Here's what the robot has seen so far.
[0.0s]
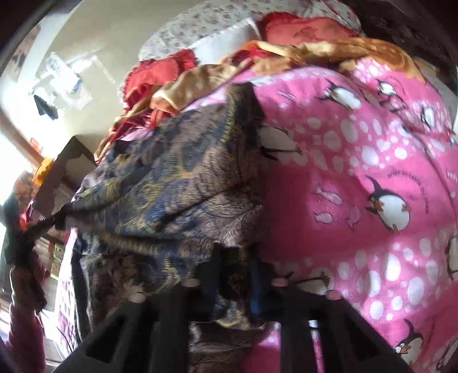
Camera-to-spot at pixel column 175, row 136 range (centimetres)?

Approximately 20.3 cm.

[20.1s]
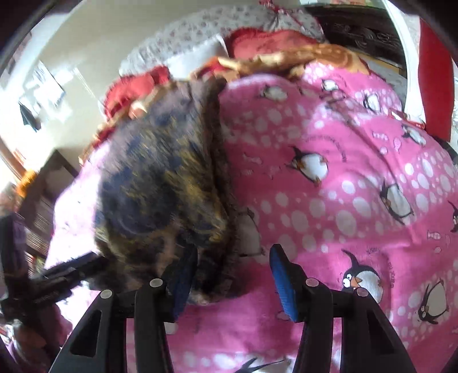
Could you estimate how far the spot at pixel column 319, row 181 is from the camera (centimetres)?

I'd say 16.7 cm.

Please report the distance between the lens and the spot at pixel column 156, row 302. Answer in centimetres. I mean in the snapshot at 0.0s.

Roughly 6.7 cm from the viewpoint.

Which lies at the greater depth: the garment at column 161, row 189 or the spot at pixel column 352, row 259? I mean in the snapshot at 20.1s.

It would be the garment at column 161, row 189.

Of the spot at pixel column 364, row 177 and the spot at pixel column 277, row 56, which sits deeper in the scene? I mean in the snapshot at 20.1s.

I think the spot at pixel column 277, row 56.

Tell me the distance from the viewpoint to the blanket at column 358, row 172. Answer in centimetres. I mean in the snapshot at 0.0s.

It's 13.3 cm away.

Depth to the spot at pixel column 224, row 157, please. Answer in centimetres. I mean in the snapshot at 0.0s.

That's 11.8 cm.

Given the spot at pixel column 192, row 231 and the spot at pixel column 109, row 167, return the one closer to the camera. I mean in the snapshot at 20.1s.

The nearer one is the spot at pixel column 192, row 231.

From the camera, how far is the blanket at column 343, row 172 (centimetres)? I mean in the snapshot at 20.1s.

The depth is 14.8 cm.

